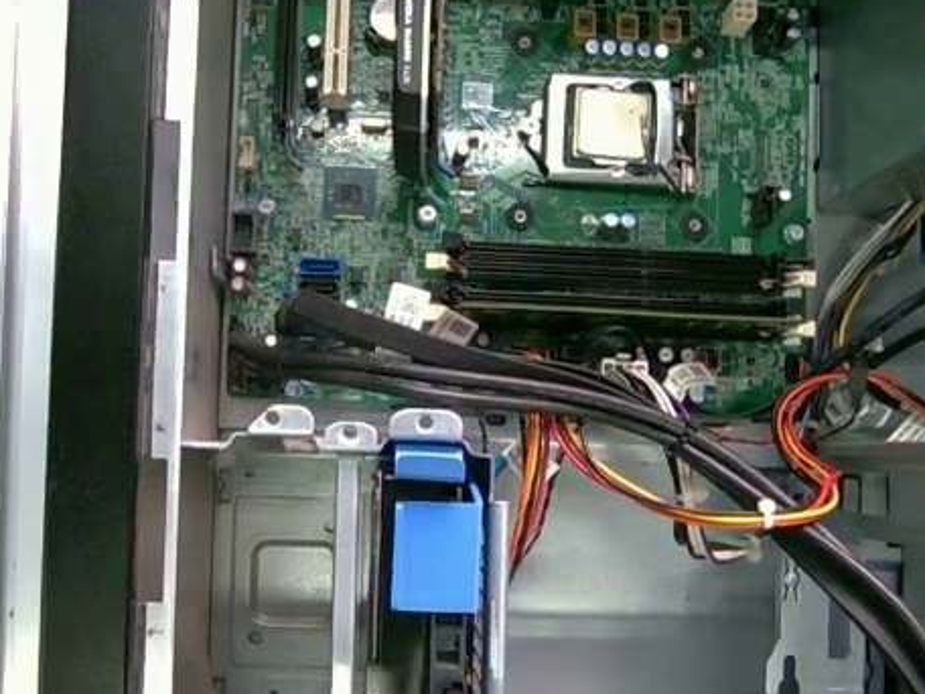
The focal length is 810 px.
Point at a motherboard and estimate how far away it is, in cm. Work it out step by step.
Position in the image: (514, 145)
Opposite edges: (233, 167), (807, 176)
Size in pixels = √((807 − 233)² + (176 − 167)²) = 574 px
Actual size ≈ 24.5 cm
Depth = focal length × actual size ÷ size in pixels = 810 × 24.5 ÷ 574 = 34.6 cm
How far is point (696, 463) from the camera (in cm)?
27.5
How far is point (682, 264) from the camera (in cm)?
33.4
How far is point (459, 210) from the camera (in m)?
0.337
